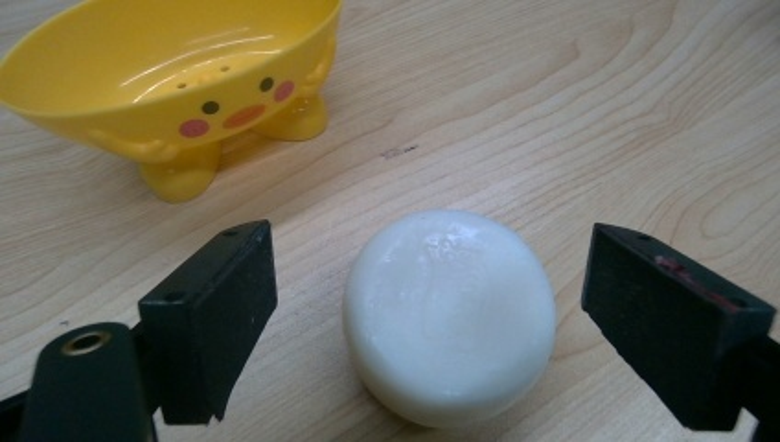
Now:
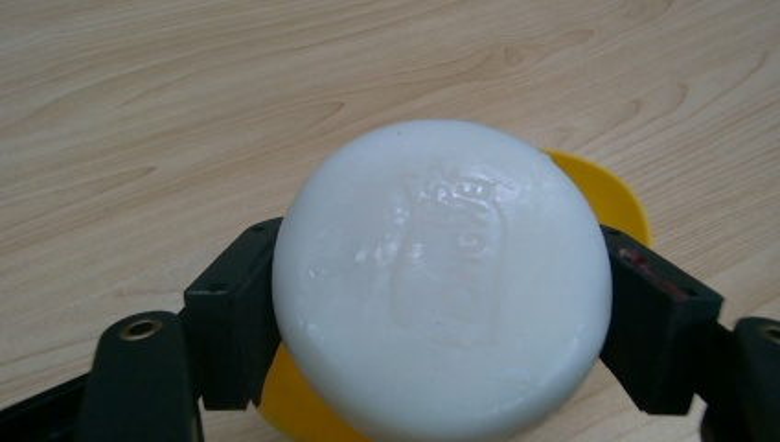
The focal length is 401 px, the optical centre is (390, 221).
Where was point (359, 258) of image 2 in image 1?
moved
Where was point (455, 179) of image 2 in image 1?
moved
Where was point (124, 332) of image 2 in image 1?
on the gripper
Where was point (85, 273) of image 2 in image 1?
out of view
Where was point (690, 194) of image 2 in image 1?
[455, 40]
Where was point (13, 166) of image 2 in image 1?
out of view
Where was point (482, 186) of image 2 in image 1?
moved
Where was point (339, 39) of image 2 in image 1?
out of view
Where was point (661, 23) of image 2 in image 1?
out of view
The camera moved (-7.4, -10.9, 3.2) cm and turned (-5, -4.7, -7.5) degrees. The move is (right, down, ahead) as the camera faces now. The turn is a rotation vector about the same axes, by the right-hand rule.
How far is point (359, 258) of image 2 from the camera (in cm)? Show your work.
Match in image 1: it moved, so can't triangulate
Depth ≈ 7.2 cm
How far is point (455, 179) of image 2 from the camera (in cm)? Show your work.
Match in image 1: it moved, so can't triangulate
Depth ≈ 7.6 cm
